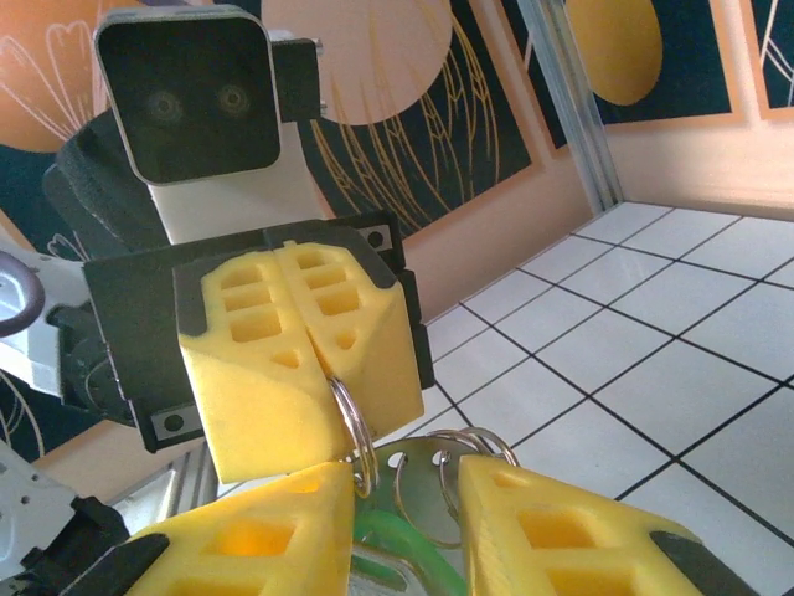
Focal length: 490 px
the keys seen at 429,491 offset left or right of the fingertips (cm) = right 0.5
end effector approach distance the keys seen at 429,491 (cm) = 1.0
vertical error from the tool axis to the keys seen at 429,491, wrist view (cm) = down 1.2
